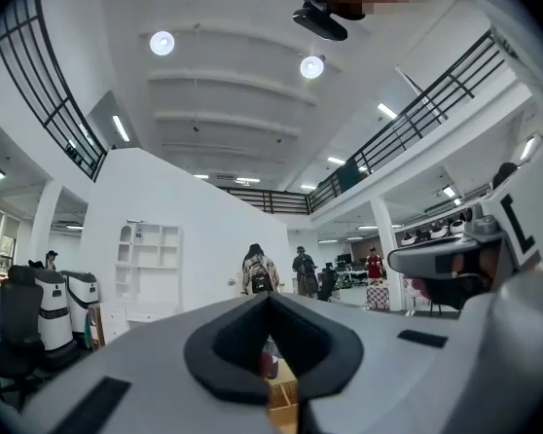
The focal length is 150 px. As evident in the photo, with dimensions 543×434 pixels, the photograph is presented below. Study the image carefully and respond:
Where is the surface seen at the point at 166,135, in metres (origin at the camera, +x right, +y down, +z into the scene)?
(-3.946, -3.103, 4.407)

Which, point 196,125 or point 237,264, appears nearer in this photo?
point 237,264

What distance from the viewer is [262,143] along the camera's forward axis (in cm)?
558.9

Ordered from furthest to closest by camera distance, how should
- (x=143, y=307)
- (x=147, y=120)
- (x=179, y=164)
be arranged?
(x=179, y=164)
(x=147, y=120)
(x=143, y=307)

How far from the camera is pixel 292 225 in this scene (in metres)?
4.424

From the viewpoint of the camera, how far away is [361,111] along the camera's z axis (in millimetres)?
3897

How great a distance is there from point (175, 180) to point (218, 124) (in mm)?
3443

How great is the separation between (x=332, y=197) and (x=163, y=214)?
13.920 ft

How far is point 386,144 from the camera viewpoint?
3.299 metres

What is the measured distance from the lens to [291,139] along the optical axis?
5.569 m

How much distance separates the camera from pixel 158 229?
186.6cm

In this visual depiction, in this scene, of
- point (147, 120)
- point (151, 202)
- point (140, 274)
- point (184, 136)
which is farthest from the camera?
point (184, 136)

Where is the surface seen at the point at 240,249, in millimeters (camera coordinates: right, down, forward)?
(-505, 542, 2365)

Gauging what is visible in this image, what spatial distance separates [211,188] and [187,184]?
0.454 meters

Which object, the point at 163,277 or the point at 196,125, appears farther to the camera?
the point at 196,125

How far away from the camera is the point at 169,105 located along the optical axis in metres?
3.514

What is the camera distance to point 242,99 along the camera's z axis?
396.4 cm

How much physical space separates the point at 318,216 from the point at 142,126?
6.144m

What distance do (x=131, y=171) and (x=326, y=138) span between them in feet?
16.831

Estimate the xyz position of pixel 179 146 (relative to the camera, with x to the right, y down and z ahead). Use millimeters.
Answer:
(-3657, -2836, 4932)

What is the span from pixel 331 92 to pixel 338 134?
5.285 feet

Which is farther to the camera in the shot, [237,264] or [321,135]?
[321,135]

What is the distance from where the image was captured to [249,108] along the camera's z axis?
4290mm
